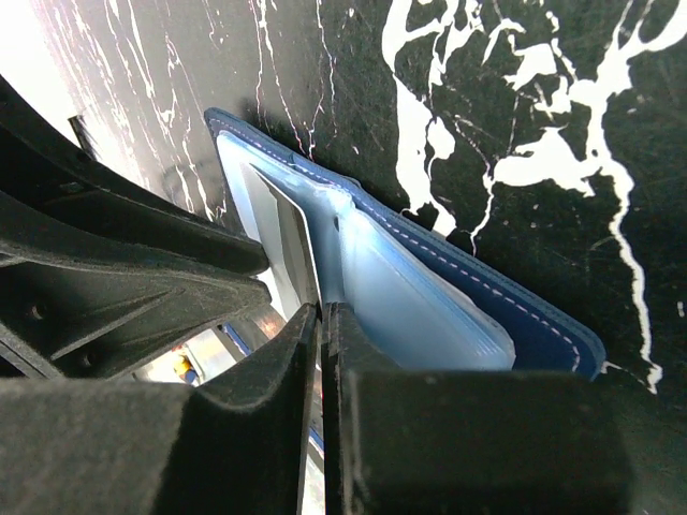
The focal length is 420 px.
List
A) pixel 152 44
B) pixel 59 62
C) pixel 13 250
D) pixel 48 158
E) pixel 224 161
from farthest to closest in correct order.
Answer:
pixel 59 62
pixel 152 44
pixel 224 161
pixel 48 158
pixel 13 250

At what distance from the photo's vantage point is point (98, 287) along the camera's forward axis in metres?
0.144

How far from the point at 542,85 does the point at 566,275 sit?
36 mm

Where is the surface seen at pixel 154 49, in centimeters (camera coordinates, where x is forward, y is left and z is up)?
(20.7, 9.4, 10.5)

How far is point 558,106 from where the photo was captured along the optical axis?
0.069 metres

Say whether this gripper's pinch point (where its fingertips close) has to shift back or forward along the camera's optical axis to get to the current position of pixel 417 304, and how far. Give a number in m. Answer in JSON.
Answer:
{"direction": "back", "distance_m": 0.040}

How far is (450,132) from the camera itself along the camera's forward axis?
3.49 inches

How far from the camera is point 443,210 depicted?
101 millimetres

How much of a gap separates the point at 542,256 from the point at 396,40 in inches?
2.14

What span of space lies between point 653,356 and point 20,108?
0.193 metres

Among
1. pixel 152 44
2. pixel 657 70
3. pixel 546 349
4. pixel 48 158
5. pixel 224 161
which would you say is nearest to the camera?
pixel 657 70

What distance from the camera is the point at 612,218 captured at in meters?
0.070

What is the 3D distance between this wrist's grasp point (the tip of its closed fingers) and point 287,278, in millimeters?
29

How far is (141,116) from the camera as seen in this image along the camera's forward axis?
0.938 ft

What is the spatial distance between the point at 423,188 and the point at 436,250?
0.051ft

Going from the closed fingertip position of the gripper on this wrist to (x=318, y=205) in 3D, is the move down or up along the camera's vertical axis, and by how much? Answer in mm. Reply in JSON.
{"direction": "up", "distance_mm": 34}

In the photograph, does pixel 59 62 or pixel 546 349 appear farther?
pixel 59 62

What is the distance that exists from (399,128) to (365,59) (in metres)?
0.018

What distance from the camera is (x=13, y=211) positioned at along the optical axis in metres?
0.119

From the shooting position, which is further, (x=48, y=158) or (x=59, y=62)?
(x=59, y=62)

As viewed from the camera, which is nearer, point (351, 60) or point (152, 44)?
point (351, 60)

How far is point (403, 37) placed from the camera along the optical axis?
8.7 centimetres

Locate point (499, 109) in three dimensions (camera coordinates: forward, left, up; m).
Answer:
(0.078, -0.029, 0.028)

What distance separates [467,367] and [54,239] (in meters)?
0.123

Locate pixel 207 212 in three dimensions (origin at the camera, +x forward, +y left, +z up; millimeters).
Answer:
(264, 85, 30)

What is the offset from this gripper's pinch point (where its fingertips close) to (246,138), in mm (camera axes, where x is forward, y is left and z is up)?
(8, 28, 63)

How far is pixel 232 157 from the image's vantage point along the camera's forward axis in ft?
0.541
